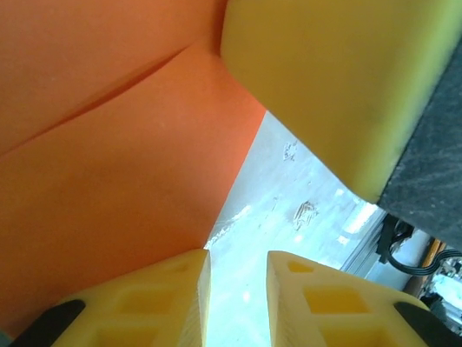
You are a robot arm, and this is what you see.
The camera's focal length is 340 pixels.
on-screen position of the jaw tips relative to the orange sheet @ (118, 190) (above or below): below
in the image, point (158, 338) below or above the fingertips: below
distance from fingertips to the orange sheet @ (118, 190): 4.5cm
